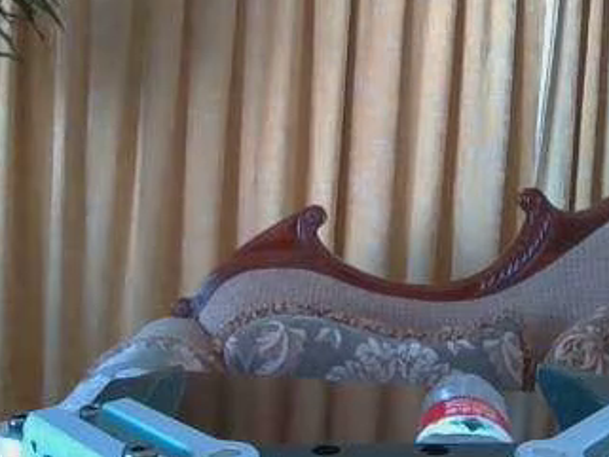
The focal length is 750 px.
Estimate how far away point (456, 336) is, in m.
1.71
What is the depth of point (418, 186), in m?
2.44
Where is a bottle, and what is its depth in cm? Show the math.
Position in the image: (463, 406)
Endpoints: (424, 407), (505, 407)
Size in the image = 505 - 424 = 81 px
True size ≈ 5.8 cm
Depth = focal length * true size / size in the image = 750 * 5.8 / 81 = 53.7 cm
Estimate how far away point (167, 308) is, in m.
2.48
